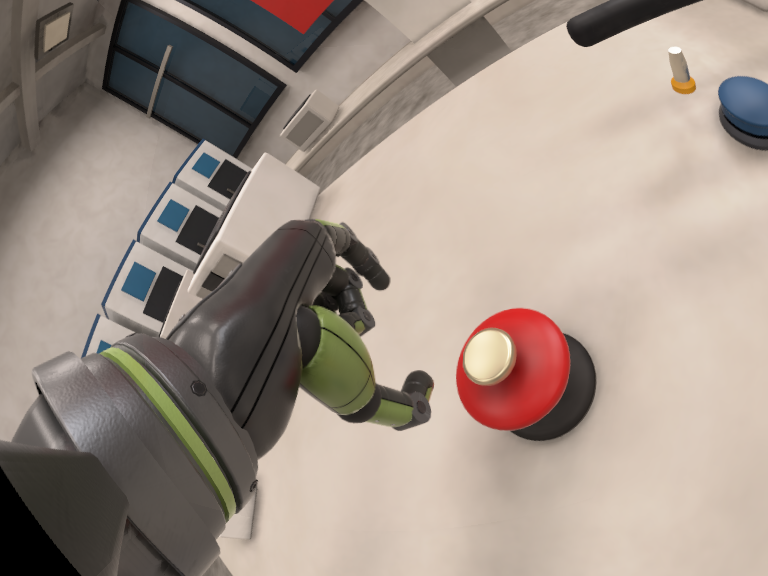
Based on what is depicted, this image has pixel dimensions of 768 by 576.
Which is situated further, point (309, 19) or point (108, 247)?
point (108, 247)

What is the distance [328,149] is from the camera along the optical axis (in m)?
4.64

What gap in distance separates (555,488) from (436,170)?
1.973ft

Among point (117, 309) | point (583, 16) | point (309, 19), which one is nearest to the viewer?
point (583, 16)

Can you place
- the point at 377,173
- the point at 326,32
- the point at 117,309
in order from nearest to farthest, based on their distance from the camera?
1. the point at 377,173
2. the point at 117,309
3. the point at 326,32

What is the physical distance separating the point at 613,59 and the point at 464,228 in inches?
18.31

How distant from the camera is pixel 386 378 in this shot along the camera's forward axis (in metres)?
0.47

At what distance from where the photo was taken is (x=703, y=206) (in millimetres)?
201

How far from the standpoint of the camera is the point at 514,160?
0.46 metres

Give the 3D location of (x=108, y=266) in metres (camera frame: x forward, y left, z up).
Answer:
(3.179, 3.934, 0.307)

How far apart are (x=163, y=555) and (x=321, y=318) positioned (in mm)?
83

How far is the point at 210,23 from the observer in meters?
2.69

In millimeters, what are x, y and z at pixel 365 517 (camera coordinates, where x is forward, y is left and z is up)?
(368, 27, -337)

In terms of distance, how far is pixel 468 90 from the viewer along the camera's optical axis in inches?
26.83

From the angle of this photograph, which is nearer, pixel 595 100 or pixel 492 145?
pixel 595 100

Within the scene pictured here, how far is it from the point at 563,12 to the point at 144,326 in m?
5.04

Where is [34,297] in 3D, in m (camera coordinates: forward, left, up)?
(2.210, 4.675, -0.127)

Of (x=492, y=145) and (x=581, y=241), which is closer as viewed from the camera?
(x=581, y=241)

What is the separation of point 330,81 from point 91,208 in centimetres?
408.5

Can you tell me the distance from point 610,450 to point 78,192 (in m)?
5.82

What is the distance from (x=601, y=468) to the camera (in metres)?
0.20

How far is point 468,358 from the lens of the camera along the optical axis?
223 millimetres

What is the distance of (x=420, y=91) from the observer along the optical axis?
3.09m
